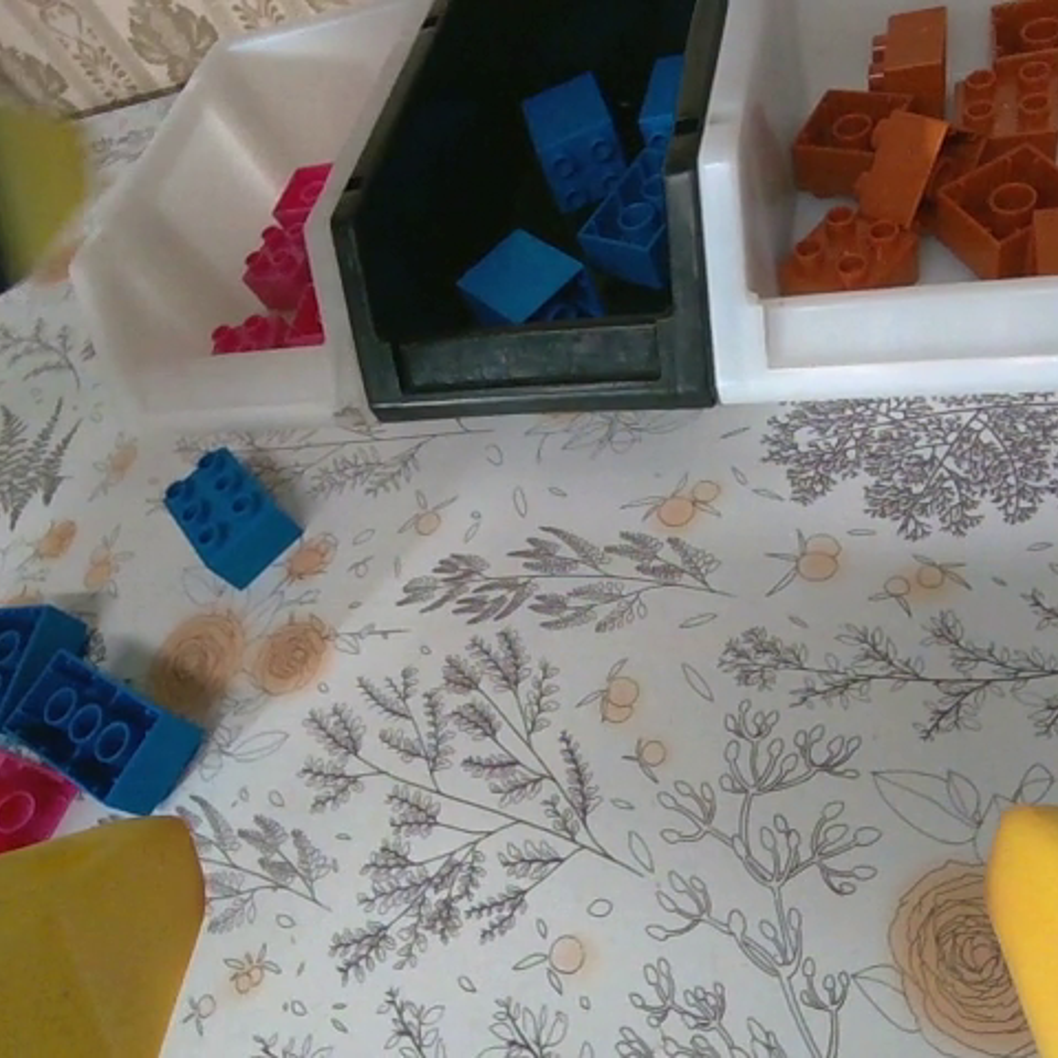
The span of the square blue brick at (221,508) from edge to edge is 3.1 centimetres.
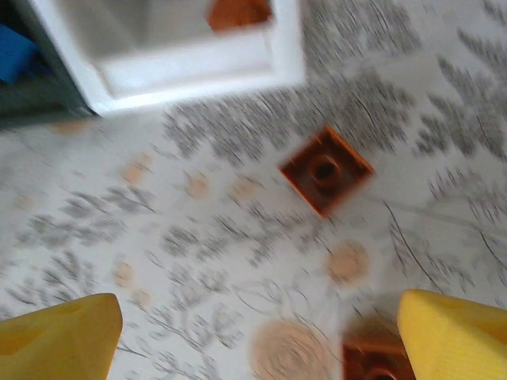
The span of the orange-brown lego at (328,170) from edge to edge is 3.1 centimetres.
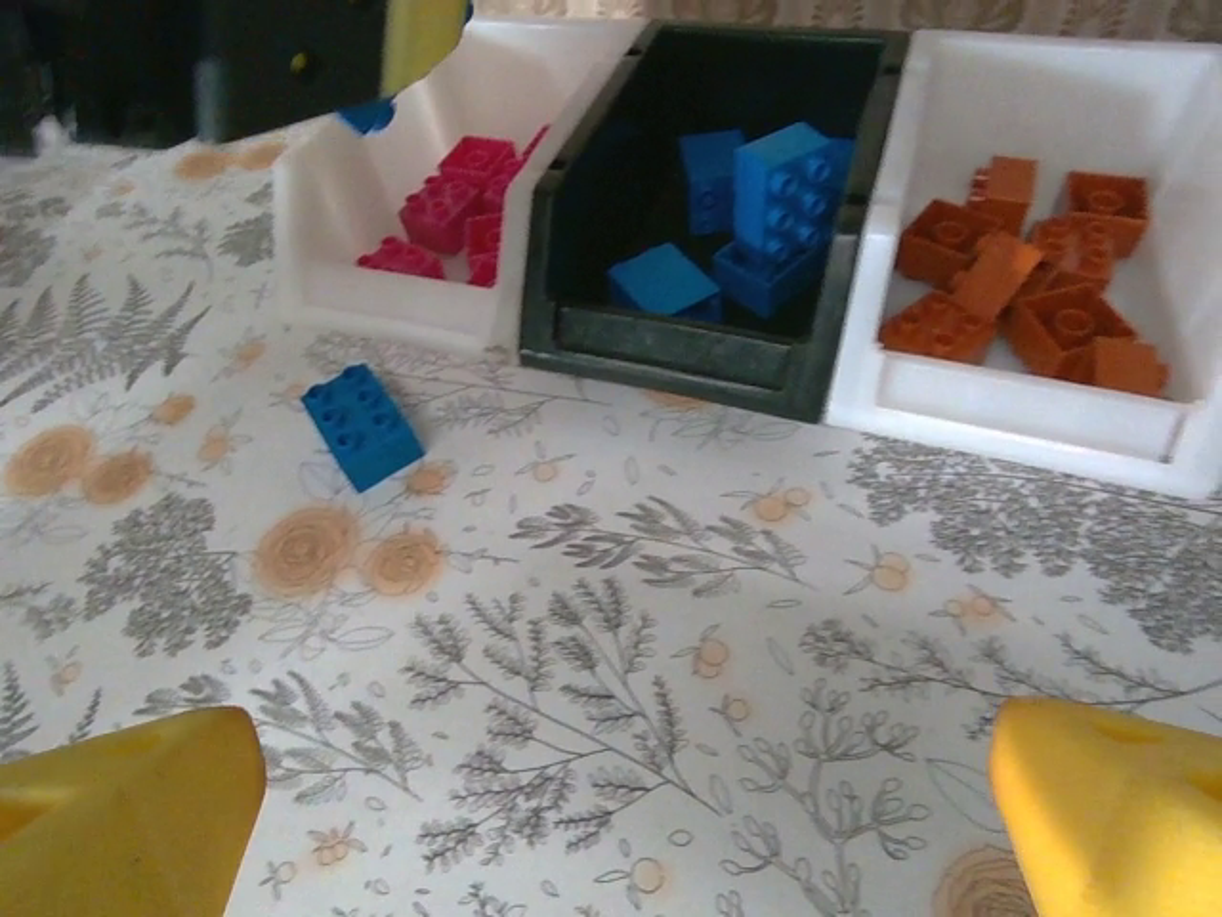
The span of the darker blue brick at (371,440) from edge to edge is 3.1 centimetres.
